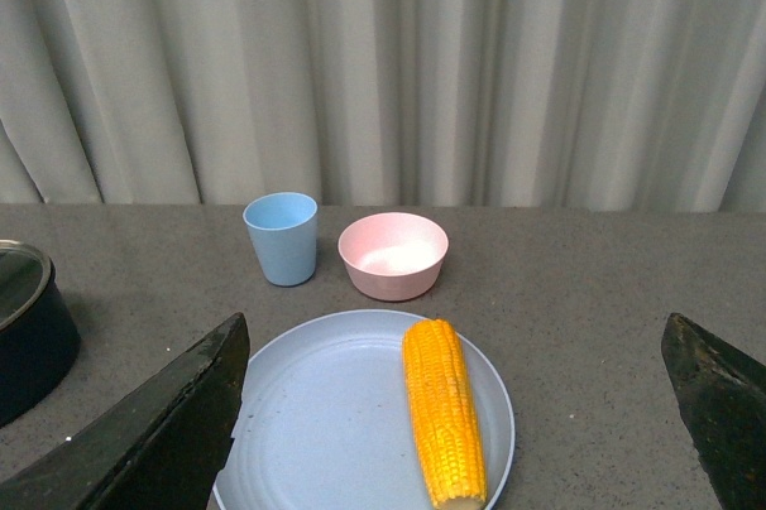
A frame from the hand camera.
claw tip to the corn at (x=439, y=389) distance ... 285 mm.
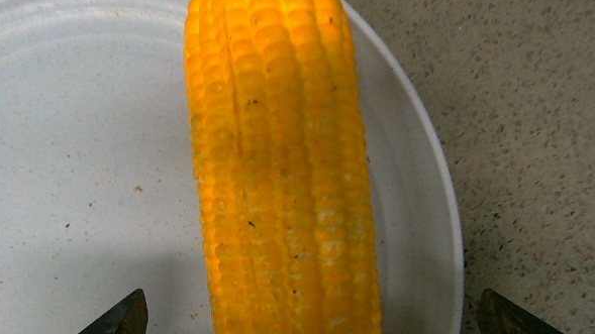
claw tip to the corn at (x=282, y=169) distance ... 34 mm.
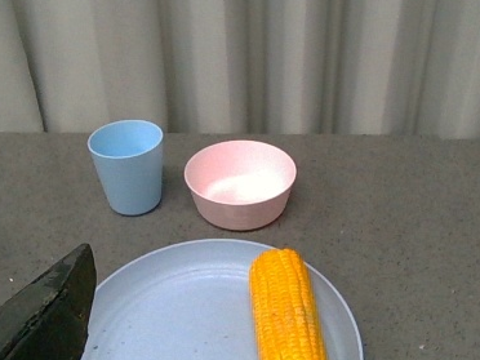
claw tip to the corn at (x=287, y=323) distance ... 286 mm.
